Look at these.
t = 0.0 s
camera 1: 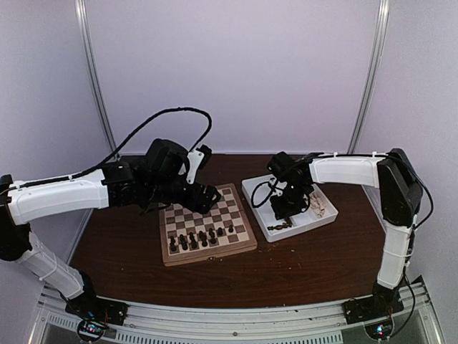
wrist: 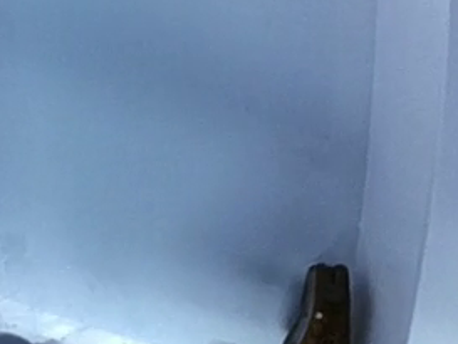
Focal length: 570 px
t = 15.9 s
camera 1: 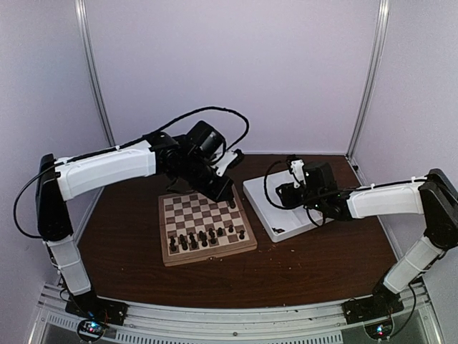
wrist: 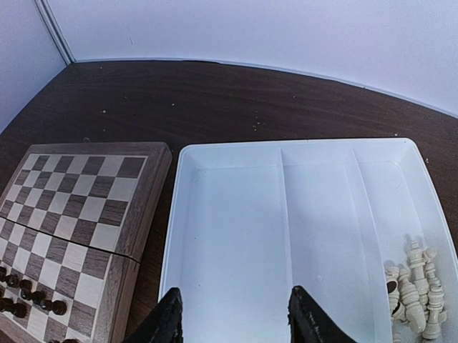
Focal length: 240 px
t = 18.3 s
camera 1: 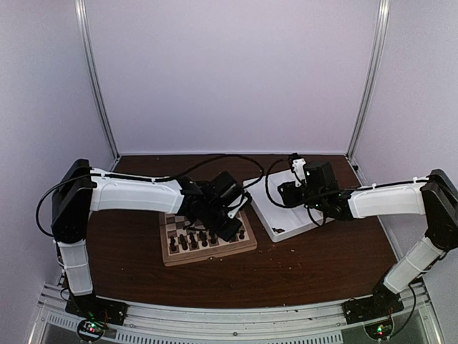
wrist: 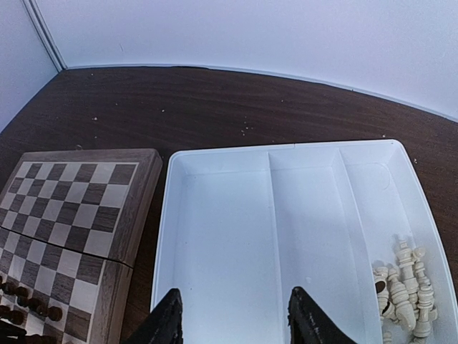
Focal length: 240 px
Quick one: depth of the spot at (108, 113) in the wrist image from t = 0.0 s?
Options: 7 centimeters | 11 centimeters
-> 11 centimeters
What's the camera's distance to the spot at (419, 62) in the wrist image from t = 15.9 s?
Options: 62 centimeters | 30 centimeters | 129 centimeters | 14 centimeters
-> 30 centimeters
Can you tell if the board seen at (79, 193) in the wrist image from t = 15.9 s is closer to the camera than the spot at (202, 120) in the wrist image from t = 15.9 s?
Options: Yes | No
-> Yes
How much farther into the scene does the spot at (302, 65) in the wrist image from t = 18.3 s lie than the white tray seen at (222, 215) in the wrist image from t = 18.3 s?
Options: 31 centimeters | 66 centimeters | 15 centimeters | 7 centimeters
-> 15 centimeters
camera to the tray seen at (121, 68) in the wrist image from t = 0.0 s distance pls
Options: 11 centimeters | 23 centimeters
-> 11 centimeters
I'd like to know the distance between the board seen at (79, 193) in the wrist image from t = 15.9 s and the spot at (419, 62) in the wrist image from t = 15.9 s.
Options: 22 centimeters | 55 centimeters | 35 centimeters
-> 55 centimeters
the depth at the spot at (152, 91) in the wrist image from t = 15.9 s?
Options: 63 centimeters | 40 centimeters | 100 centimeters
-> 40 centimeters
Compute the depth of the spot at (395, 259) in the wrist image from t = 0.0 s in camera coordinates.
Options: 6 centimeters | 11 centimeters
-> 11 centimeters
